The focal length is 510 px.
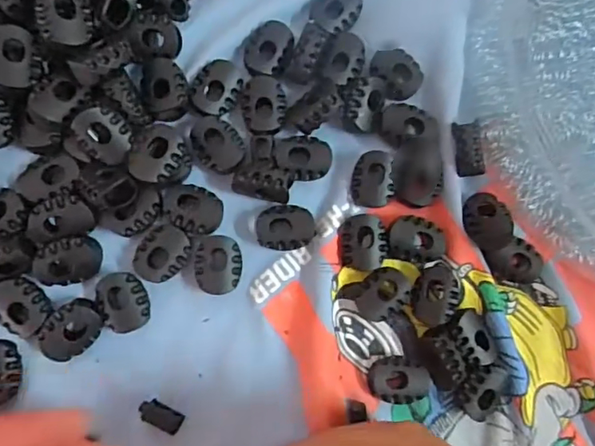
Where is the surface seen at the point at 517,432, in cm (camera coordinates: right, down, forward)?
(8.4, 8.0, 19.1)

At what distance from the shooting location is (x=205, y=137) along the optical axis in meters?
0.193

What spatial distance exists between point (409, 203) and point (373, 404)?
7.8 cm

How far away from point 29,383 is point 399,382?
5.22 inches

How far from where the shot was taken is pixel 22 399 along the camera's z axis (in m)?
0.189

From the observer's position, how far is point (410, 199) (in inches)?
7.93

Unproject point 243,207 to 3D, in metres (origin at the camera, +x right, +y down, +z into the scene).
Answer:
(-0.021, -0.006, 0.200)

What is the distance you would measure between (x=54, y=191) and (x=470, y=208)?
0.154 metres

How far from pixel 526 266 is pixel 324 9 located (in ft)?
0.417

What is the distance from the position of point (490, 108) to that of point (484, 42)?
2.8 cm

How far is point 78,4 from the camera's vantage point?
178 mm

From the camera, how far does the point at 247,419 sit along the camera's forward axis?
18.9 centimetres

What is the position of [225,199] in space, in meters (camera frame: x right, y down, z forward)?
(-0.028, -0.009, 0.200)

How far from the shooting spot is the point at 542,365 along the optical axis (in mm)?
197

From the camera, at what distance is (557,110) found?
0.196m

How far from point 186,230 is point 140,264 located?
0.066 ft

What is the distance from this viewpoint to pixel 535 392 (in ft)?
0.634

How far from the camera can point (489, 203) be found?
0.195 meters
